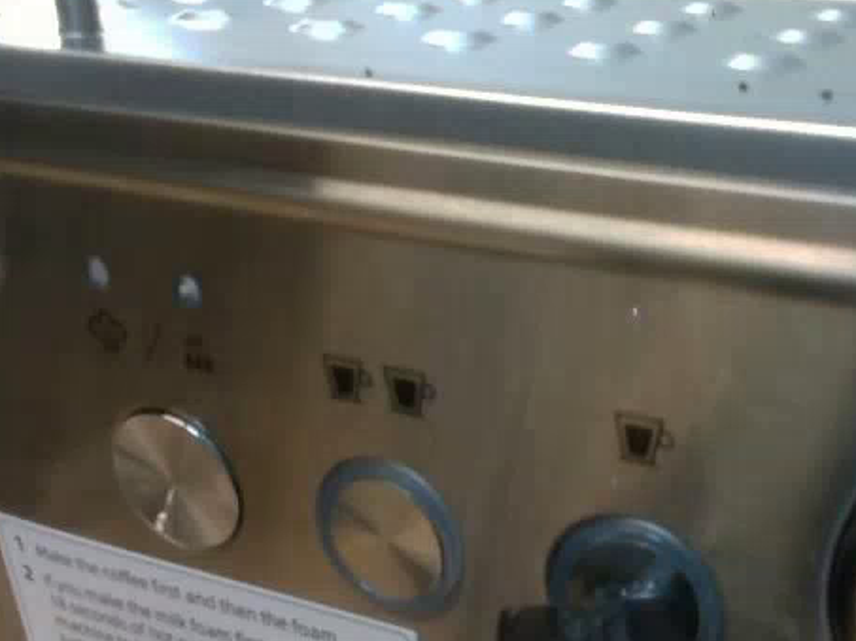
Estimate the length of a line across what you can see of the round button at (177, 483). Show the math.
Actual size ~ 1.9 cm
Edge pixels: (143, 413), (209, 546)
Size in the image = sqrt((209 - 143)**2 + (546 - 413)**2) = 148 px
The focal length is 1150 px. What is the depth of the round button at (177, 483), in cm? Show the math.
Distance = focal length * actual size / size in the image = 1150 * 1.9 / 148 = 14.8 cm
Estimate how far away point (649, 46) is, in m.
0.13
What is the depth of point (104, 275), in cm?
13.3
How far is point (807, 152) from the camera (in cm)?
9.9
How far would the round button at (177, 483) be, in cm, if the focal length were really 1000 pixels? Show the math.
Distance = focal length * actual size / size in the image = 1000 * 1.9 / 148 = 12.8 cm
